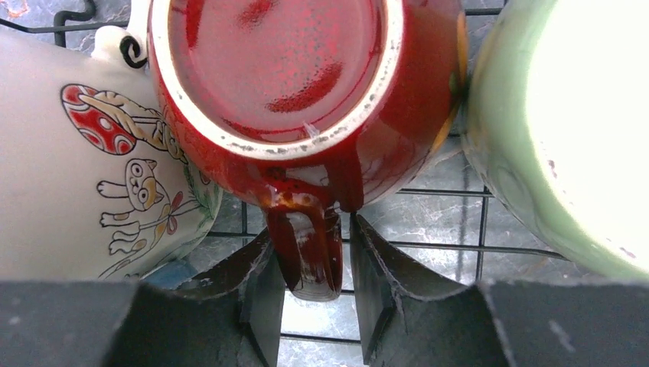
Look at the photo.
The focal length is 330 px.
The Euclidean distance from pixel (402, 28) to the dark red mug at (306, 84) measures 2.3 cm.
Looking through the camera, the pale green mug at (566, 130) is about 5.9 cm away.
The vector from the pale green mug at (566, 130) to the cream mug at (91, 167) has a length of 10.5 cm.
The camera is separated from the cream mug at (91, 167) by 8.3 cm.
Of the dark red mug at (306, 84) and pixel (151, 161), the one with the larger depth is pixel (151, 161).
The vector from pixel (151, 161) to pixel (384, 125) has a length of 7.6 cm.
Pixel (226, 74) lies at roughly 7.4 cm from the camera.
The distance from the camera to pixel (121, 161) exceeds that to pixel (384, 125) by 2.0 cm.
